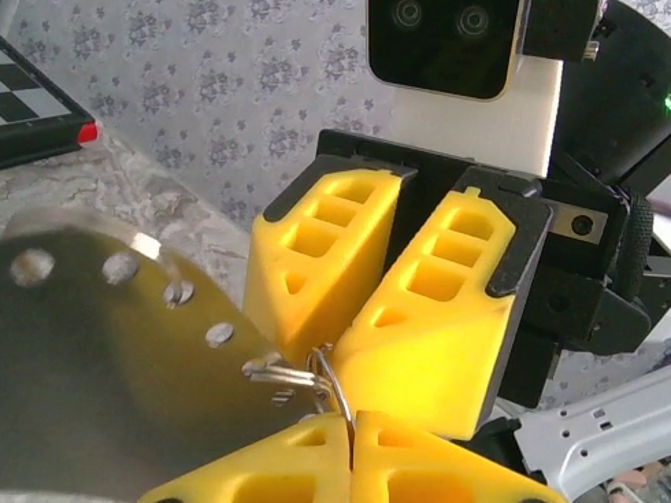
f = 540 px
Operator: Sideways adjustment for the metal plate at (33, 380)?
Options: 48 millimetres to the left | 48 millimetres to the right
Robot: 48 millimetres to the left
